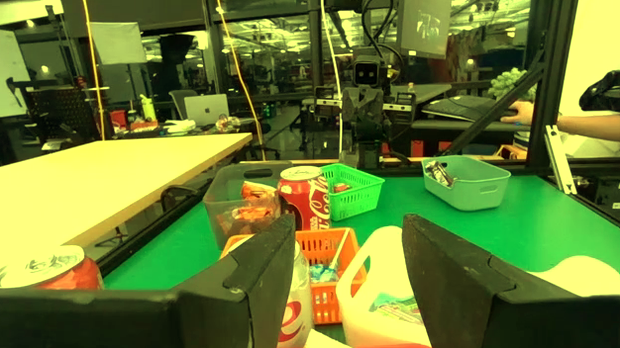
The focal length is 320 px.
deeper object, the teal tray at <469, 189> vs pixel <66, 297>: The teal tray at <469, 189>
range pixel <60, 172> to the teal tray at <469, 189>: 42 inches
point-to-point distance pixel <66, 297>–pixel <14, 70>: 151 inches
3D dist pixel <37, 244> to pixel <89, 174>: 17 inches
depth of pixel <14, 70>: 109 inches
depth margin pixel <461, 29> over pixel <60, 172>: 97 inches
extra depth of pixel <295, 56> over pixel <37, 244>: 116 inches
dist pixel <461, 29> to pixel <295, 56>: 70 inches
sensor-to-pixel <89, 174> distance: 34 inches
